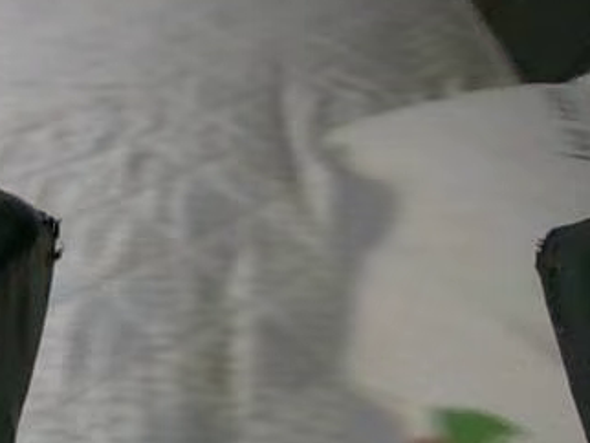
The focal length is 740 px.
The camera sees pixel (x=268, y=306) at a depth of 0.676 m.
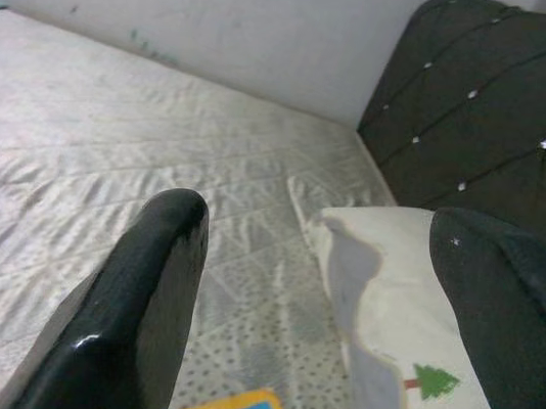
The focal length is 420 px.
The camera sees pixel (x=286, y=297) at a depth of 0.702 m.
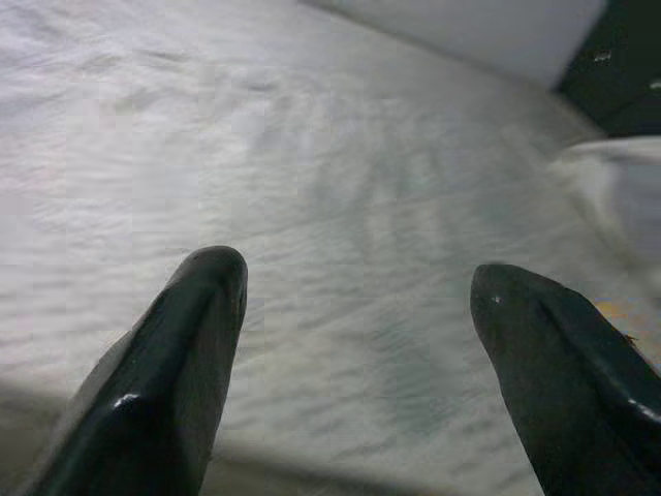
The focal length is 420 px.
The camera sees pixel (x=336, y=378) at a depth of 0.272 m.
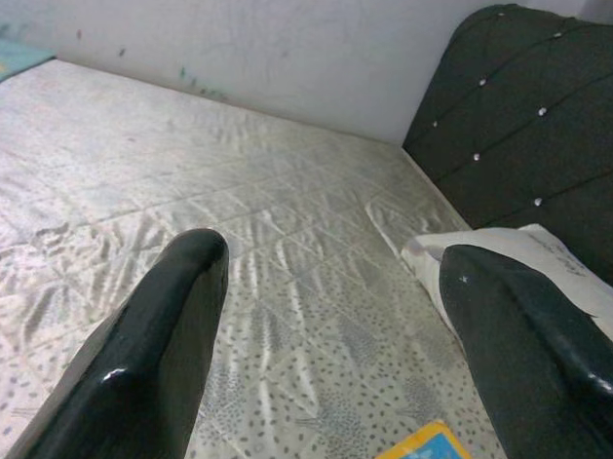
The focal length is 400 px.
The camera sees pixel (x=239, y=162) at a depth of 1.013 m.
